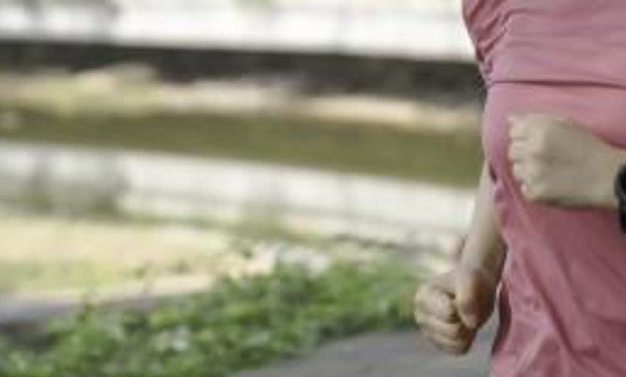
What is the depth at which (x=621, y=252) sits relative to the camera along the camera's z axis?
3.02 m

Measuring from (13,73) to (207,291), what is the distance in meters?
24.0

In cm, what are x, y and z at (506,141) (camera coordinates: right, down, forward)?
(23, -6, 309)

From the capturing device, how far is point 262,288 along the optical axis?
7.97 meters

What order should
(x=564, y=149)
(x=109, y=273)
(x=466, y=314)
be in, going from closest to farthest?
(x=564, y=149) → (x=466, y=314) → (x=109, y=273)

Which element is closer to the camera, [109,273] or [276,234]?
[109,273]

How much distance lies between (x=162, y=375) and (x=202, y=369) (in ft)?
0.32

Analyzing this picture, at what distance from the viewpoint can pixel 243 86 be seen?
29438 millimetres

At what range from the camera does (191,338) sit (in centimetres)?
712

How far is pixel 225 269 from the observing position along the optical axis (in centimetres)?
1237

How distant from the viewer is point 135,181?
2185cm

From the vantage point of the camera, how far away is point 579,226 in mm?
3034

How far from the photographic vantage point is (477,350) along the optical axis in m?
5.83

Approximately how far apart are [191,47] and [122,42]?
80 cm

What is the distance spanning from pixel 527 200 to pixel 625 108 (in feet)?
0.57

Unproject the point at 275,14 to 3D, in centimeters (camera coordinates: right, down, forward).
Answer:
(-40, -185, 2751)

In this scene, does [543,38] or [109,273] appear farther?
[109,273]

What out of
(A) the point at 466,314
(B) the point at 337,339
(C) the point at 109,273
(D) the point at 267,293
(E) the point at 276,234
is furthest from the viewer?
(E) the point at 276,234

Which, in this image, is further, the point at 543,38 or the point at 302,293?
the point at 302,293

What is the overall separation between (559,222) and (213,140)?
2252cm

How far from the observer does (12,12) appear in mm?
31011

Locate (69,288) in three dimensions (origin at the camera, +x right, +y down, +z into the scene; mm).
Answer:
(-1374, 565, 14777)

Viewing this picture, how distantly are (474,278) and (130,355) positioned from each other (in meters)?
3.86
